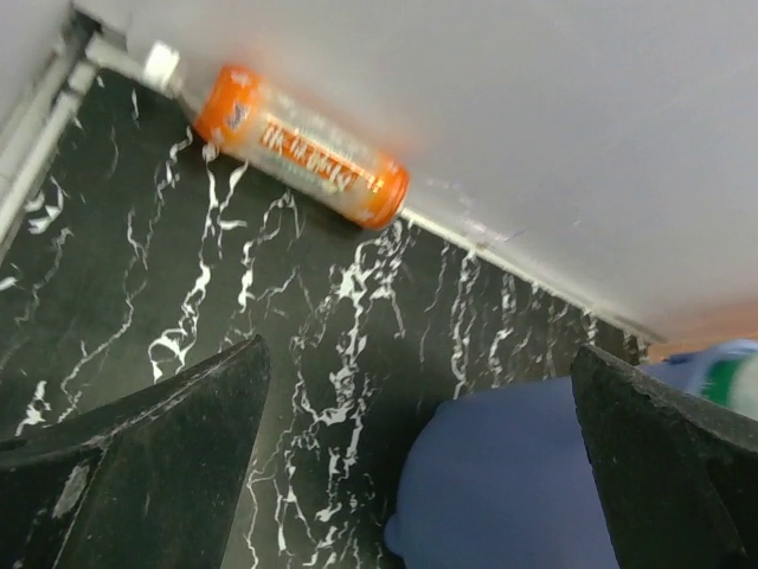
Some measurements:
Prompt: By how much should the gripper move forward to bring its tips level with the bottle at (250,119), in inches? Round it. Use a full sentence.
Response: Along the gripper's pointing direction, the bottle at (250,119) lies ahead of the fingertips by 10 in.

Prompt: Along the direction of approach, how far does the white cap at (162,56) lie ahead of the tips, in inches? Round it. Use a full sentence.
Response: Measured along the approach axis, the fingertips are short of the white cap at (162,56) by 11 in.

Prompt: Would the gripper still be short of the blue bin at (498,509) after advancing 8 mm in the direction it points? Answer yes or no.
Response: Yes.

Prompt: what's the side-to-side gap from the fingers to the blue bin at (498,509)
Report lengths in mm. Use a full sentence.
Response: Lining my fingers up with the blue bin at (498,509) takes a sideways move of 48 mm right.

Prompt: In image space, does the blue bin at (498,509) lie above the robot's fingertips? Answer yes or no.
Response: No.

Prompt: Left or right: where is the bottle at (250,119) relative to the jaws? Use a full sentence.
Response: Horizontally, the bottle at (250,119) is offset from the gripper to the left.

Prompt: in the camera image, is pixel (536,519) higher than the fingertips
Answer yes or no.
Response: No.

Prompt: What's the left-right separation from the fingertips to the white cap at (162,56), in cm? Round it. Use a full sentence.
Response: Relative to the jaws, the side-to-side position of the white cap at (162,56) is 19 cm left.

